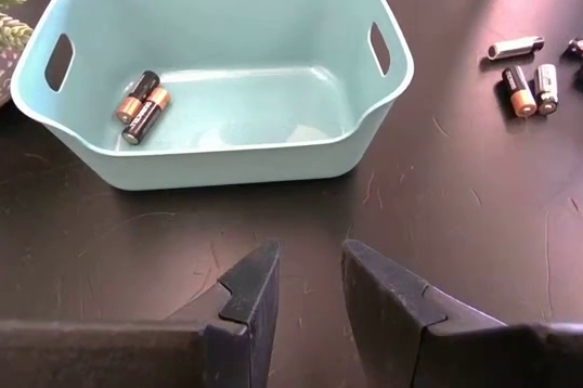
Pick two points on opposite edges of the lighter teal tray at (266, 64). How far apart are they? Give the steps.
Actual size: about 18.5 cm
Edges: (12, 93), (400, 93)
Size in the image = 400 - 12 = 388 px
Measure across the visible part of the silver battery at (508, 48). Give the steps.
Actual size: about 5.3 cm
Edges: (488, 52), (544, 42)
Size in the image = sqrt((544 - 488)^2 + (52 - 42)^2) = 57 px
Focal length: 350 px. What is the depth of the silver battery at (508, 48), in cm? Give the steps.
Distance from the camera = focal length * actual size / size in the image = 350 * 5.3 / 57 = 32.5 cm
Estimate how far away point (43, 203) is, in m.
0.23
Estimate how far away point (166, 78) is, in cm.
28.4
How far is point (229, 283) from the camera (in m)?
0.07
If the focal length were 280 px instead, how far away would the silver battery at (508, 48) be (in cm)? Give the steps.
Distance from the camera = focal length * actual size / size in the image = 280 * 5.3 / 57 = 26.0 cm
